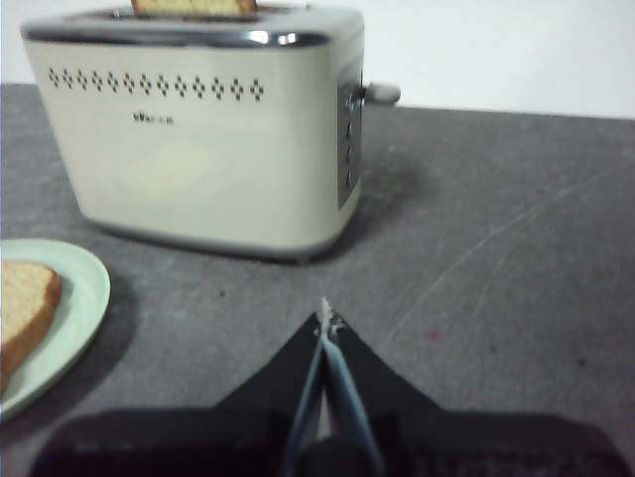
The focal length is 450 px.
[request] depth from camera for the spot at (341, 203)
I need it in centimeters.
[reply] approx. 36.4cm
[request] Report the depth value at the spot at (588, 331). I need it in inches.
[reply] approx. 11.9in
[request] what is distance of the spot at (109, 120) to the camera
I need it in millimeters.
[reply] approx. 326mm
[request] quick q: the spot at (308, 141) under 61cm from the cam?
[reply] yes
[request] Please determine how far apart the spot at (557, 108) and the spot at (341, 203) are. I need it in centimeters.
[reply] approx. 50.3cm
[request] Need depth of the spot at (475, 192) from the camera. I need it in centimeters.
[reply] approx. 48.0cm
